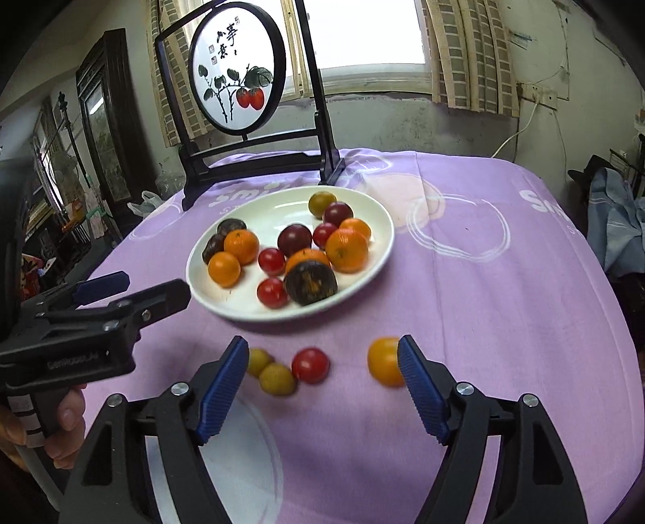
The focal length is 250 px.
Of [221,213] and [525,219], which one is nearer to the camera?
[525,219]

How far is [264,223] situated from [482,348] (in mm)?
331

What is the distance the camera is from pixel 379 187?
0.39m

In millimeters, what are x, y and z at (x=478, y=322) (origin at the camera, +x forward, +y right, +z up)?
(194, 143, -44)

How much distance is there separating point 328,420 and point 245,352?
99 mm

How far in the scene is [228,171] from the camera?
50.7 centimetres

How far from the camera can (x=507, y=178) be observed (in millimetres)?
357

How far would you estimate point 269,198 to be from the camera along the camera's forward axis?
1.256 ft

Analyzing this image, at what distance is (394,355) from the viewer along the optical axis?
0.17 metres

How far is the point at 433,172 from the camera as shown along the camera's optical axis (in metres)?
0.40

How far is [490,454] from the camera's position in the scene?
0.11 metres

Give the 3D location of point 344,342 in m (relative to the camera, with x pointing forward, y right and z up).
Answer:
(0.213, 0.018, -0.060)

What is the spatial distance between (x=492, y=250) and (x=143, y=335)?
44.5 cm

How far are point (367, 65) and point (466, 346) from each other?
3.522ft

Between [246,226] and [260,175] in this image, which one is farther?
[260,175]

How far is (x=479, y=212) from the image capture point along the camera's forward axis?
0.30m

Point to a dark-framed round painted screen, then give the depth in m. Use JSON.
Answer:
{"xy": [238, 68], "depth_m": 0.317}

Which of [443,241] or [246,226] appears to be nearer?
[443,241]

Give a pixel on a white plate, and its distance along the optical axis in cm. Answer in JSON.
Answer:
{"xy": [363, 210], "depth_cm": 32.8}
